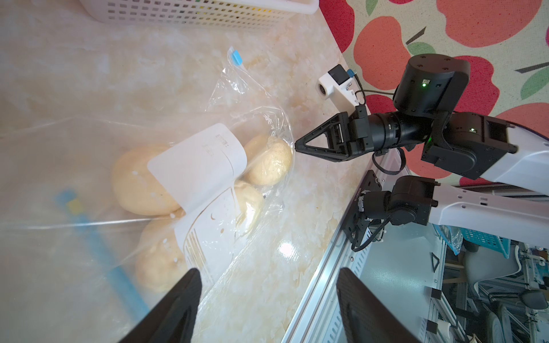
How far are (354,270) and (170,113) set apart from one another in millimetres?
475

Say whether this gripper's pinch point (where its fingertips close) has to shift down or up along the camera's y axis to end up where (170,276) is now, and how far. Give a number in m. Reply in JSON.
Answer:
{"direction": "down", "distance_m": 0.045}

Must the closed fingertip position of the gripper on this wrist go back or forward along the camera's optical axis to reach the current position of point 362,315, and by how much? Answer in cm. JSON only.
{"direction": "back", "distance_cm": 2.3}

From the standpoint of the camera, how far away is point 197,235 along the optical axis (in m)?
0.17

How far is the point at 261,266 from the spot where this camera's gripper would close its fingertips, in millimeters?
239

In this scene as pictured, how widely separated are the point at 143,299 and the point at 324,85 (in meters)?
0.36

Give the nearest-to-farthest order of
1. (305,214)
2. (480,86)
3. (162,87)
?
1. (162,87)
2. (305,214)
3. (480,86)

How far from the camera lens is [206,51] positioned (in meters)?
0.31

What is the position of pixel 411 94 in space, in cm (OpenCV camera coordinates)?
(17.7, -8.6, 24.2)

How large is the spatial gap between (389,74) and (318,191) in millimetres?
420

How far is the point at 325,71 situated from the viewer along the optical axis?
1.605ft

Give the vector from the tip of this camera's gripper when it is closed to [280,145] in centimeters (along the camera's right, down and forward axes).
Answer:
(1.4, -8.1, 17.9)

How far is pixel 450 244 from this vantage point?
759 mm

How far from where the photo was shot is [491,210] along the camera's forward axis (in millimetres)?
312

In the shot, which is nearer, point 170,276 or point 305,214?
point 170,276

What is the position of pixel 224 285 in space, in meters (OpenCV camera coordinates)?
(-0.067, 0.158, 0.274)

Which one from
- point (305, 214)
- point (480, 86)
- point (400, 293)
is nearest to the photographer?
point (305, 214)

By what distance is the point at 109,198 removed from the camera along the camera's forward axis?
0.706 ft

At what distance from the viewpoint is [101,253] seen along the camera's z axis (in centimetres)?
20.5

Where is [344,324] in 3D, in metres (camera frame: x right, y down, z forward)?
(0.035, 0.069, 0.091)

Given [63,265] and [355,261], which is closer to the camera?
[63,265]

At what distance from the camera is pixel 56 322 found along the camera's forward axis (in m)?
0.18

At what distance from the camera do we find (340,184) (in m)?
0.46

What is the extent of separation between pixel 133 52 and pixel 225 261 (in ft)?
0.89

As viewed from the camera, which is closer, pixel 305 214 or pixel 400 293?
pixel 305 214

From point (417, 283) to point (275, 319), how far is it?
561mm

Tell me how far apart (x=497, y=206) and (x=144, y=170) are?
510mm
